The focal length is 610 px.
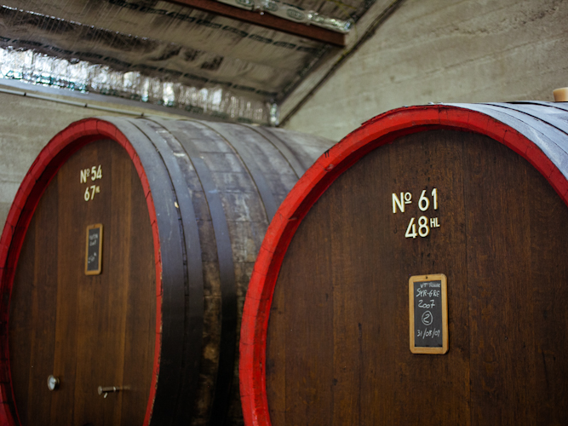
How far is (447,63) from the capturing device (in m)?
4.89

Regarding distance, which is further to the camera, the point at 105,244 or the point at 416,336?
the point at 105,244

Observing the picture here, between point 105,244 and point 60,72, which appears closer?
point 105,244

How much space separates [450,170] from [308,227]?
0.61 meters

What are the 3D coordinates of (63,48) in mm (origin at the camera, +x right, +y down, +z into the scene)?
(-1816, -1350, 4999)

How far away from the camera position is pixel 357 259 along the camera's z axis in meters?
2.01

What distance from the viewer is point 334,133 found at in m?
5.87

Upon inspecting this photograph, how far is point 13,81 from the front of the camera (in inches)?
193

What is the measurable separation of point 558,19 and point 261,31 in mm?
2460

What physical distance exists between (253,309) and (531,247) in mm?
1059

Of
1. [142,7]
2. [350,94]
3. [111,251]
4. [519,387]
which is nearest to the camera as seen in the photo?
[519,387]

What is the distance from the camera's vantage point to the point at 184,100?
18.8 ft

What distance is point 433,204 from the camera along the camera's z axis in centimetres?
181

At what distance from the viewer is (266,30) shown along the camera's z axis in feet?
17.8

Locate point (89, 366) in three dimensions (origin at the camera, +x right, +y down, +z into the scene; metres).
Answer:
(-0.91, 0.72, 2.86)

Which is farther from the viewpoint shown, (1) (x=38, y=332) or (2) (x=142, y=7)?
(2) (x=142, y=7)

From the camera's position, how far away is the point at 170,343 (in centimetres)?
236

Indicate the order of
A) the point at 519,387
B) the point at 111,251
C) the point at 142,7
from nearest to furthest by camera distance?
the point at 519,387, the point at 111,251, the point at 142,7

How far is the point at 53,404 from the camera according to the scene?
3067mm

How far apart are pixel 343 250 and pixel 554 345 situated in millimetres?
772

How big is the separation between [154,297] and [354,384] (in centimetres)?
95

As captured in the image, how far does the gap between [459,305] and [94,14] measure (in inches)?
162

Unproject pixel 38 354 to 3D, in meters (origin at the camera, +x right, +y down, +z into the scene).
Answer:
(-1.30, 0.75, 3.23)
